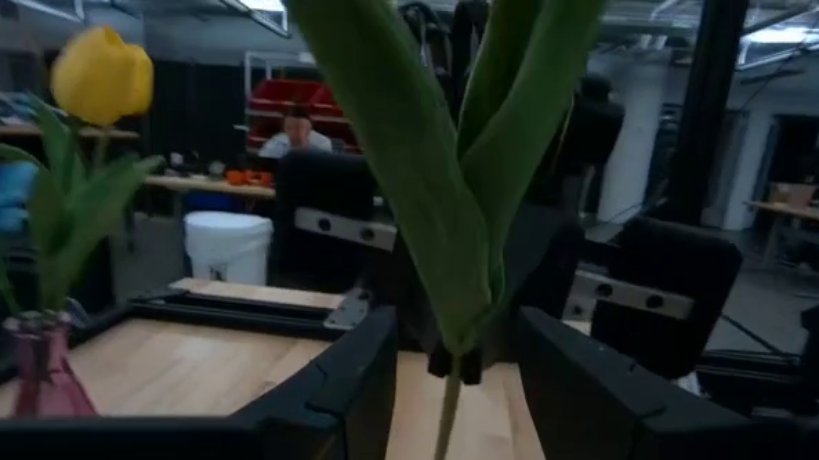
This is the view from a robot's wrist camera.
### Measured only along the gripper's pointing direction, how far away from the fingertips is the red vase, in cm? Reply in plain English.
Projected onto the approach axis, the distance from the fingertips to the red vase comes to 15.6 centimetres.

### How far left or right should I steer the arm to line up with the red vase, in cm? Reply in plain English.
With respect to the gripper tips, the lateral displacement of the red vase is 26.5 centimetres left.

### Distance from the end of the fingers to the stem at (455, 370), please. [cm] Reply in plain English.
The stem at (455, 370) lies roughly 1.3 centimetres from the fingertips.

### Before grasping, in my camera's picture, do I need to go up or down to point straight at the red vase? Reply in plain English.
Aiming the end effector at the red vase requires, in the camera image, a move down.

